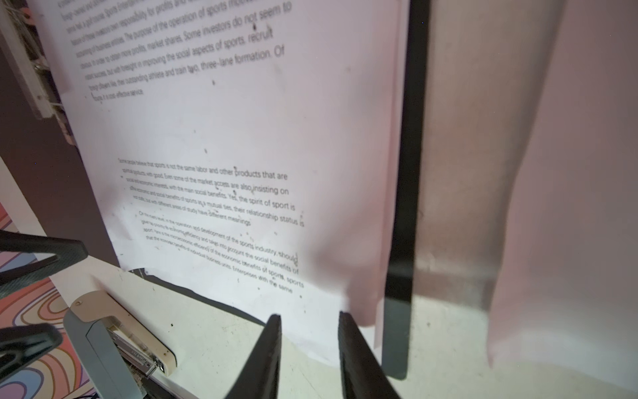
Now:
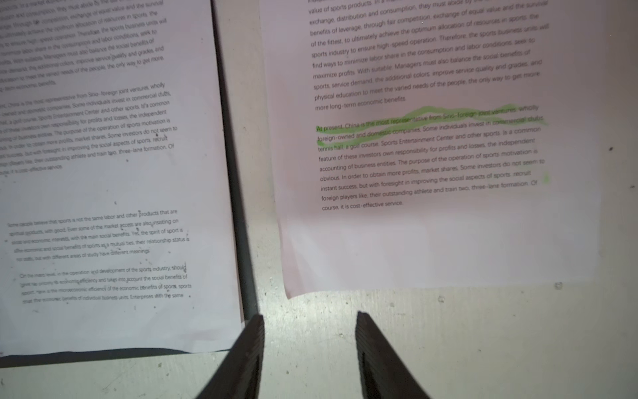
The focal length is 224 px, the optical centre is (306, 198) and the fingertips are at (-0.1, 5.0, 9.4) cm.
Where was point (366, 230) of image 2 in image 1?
out of view
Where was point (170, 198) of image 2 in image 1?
[279, 153]
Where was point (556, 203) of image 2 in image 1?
out of view
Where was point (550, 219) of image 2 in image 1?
out of view
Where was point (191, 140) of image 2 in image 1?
[315, 39]
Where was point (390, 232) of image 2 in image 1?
out of view
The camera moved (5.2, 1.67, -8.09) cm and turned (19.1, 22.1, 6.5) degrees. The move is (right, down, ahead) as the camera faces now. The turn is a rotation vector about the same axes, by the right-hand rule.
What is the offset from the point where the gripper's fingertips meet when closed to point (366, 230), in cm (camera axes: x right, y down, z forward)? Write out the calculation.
Same point in image 1: out of view, so can't triangulate
Depth ~ 15.8 cm
Right of the camera ~ 4.2 cm
Down from the camera ~ 2.1 cm
Offset = (right, down, depth) - fingertips = (4.2, 2.1, 15.8) - (-0.1, 5.0, 9.4) = (4.3, -2.9, 6.4) cm
Between the fingers? no
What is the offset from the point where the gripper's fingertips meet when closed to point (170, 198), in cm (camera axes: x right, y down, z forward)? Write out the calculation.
Same point in image 1: (279, 153)
Lens distortion: small
With the camera's turn undone = (279, 153) rotated by (-19.1, -22.1, -6.5) degrees = (181, 238)
Shift in y = 238 - 198 = 40 px
Pixels from centre = 238 - 198 = 40 px
Depth = (focal length * move down - pixels from centre * move ahead) / shift = (224 * 1.67 - 40 * (-8.09)) / 40 = (374.08 - (-323.6)) / 40 = 697.68 / 40 = 17.4 cm
Right of the camera = (x - centre x) * depth / focal length = (170 - 306) * 17.4 / 224 = -10.6 cm
Down from the camera = (y - centre y) * depth / focal length = (198 - 198) * 17.4 / 224 = 0.0 cm
Offset = (right, down, depth) - fingertips = (-10.6, 0.0, 17.4) - (-0.1, 5.0, 9.4) = (-10.5, -5.0, 8.0) cm
Between the fingers? no
